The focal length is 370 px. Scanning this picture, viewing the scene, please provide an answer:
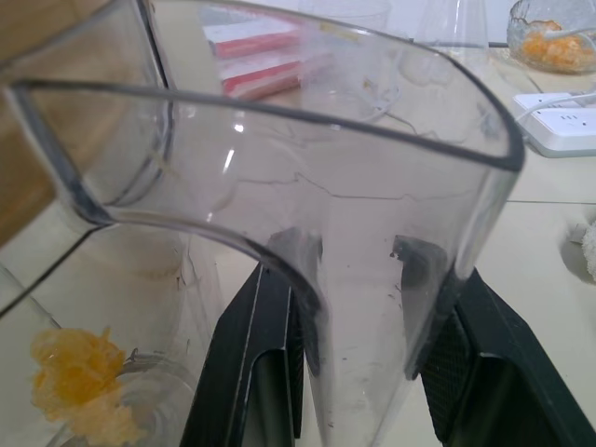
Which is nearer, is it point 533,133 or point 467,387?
point 467,387

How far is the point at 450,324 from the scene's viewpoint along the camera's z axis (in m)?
0.067

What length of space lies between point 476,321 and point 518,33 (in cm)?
59.5

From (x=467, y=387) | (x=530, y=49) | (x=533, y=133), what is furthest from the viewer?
(x=530, y=49)

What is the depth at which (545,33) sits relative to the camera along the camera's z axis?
0.495m

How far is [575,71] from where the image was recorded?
0.480m

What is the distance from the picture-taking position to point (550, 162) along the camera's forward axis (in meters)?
0.332

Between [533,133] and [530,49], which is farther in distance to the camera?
[530,49]

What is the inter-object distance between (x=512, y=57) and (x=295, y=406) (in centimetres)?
58.7

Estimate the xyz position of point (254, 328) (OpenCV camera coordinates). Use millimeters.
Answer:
(-7, 18, 63)

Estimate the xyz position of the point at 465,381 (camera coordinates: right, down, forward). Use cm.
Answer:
(2.8, 2.6, 6.1)

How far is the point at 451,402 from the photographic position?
6.4 centimetres

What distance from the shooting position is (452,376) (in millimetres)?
64

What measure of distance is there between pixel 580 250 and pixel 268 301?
26.7 cm

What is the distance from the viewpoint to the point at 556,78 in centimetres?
47.1

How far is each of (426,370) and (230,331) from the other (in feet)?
0.130

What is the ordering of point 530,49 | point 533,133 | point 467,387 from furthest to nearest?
1. point 530,49
2. point 533,133
3. point 467,387

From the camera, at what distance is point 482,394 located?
0.061m

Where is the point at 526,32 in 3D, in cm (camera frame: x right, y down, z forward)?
(32.0, -26.5, 50.8)

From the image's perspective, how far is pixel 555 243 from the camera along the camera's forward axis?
0.822ft

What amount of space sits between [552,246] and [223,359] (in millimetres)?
266
